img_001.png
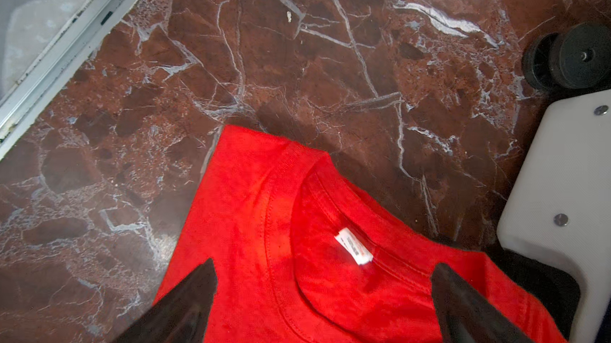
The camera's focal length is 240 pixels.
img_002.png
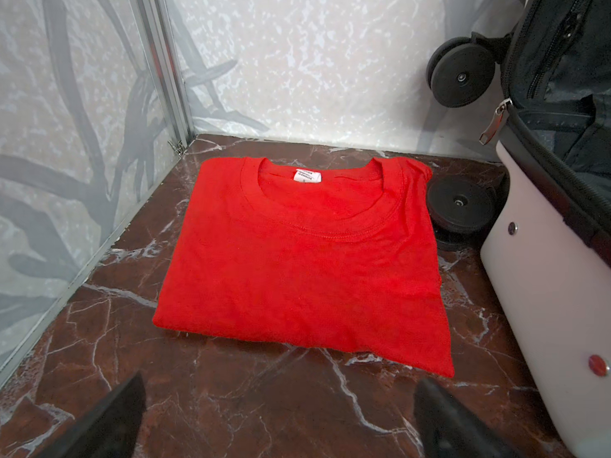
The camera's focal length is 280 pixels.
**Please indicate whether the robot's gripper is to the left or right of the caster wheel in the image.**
Left

